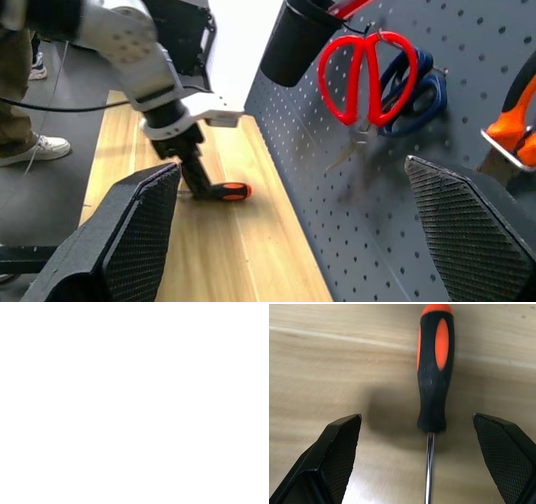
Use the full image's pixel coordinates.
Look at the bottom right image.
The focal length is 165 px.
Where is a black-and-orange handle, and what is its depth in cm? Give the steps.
Position in the image: (434, 366)
Endpoints: (417, 368), (452, 368)
Span in pixels = 452 - 417 = 35 px
True span: about 2.3 cm
Depth = focal length * true span / span in pixels = 165 * 2.3 / 35 = 10.8 cm
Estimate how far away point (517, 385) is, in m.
0.127
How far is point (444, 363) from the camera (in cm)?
10.4
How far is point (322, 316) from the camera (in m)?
0.124
